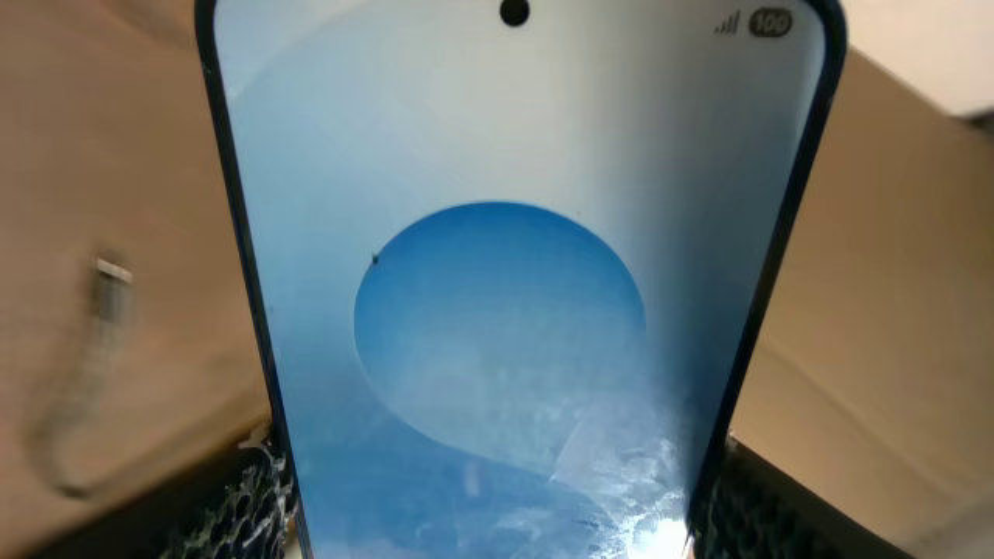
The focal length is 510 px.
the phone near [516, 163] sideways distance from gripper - 0.3 centimetres right
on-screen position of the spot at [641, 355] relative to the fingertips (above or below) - above
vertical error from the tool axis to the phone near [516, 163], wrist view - 5.7 centimetres up
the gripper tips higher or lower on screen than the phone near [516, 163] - lower
